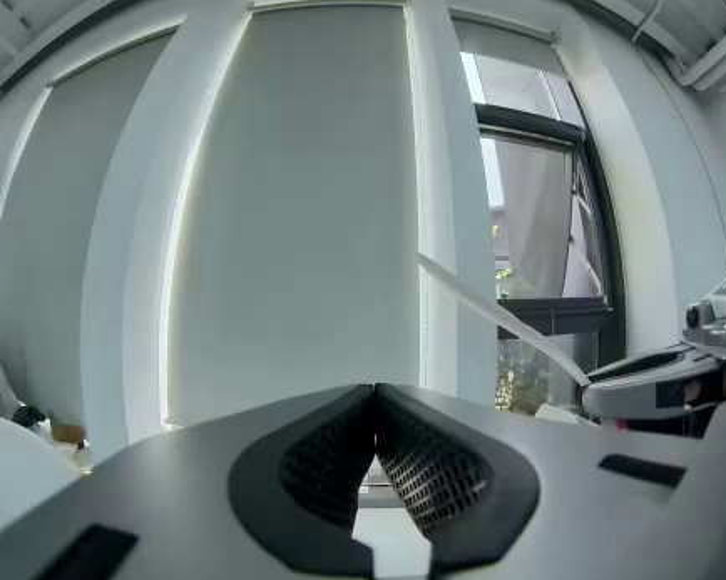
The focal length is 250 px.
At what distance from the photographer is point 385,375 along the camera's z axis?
0.71 metres

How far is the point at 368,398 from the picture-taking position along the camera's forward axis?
0.10 m

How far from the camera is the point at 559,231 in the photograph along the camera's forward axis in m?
1.02

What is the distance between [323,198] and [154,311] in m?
0.65

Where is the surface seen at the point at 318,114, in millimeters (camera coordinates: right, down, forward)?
(-166, -623, 771)

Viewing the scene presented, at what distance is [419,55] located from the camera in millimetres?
717

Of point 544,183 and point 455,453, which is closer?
point 455,453

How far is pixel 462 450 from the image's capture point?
6.4 centimetres

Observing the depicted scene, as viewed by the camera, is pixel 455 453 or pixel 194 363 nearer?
pixel 455 453

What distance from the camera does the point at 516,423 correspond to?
70mm

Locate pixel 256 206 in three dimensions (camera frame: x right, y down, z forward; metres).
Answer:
(-0.342, -0.262, 0.749)

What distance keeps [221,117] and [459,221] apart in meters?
0.95

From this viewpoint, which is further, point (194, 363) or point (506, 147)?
point (506, 147)

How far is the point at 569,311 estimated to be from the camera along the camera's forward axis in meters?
0.85

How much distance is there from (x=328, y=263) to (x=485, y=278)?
431 millimetres

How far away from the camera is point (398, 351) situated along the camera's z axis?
0.71m

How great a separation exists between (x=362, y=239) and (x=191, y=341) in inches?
24.70

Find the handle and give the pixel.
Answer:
(501, 315)
